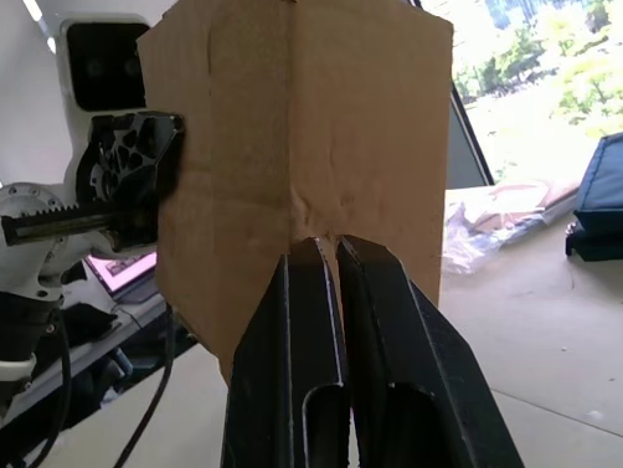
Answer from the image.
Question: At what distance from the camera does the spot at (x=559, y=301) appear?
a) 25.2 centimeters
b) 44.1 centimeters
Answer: b)

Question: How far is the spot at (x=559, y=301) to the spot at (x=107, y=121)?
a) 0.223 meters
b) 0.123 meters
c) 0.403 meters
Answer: c)

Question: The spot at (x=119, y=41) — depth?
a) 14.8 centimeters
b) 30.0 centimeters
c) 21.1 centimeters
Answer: c)

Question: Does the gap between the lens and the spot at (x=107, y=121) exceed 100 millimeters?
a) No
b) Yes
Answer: b)

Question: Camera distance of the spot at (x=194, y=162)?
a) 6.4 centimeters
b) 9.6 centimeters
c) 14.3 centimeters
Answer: c)

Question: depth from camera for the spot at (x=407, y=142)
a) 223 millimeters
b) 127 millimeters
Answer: b)

